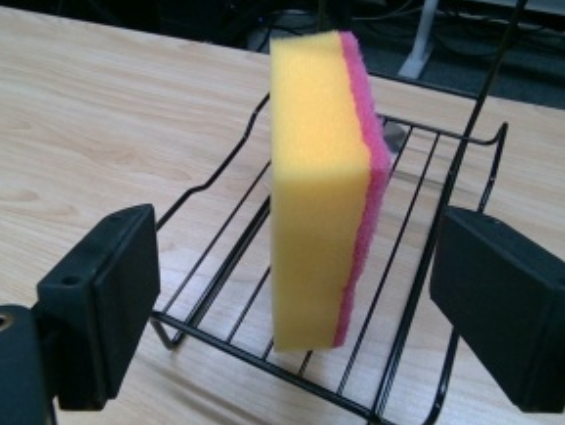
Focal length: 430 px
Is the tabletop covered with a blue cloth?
No, the tabletop is bare and has a light wood look.
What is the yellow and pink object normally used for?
Washing dishes
How far off is the sponge near x=323, y=190 from whoever took this picture in inches? Roughly is fine. Leave out the unit.
4
Report the point-to-point distance between the sponge near x=323, y=190 and the spot at x=214, y=98. Use inches. Roughly is fine. Leave out the unit.
11
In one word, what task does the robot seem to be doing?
Grasping
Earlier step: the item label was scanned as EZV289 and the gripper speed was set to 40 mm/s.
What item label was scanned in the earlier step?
The scanned item label was EZV289.
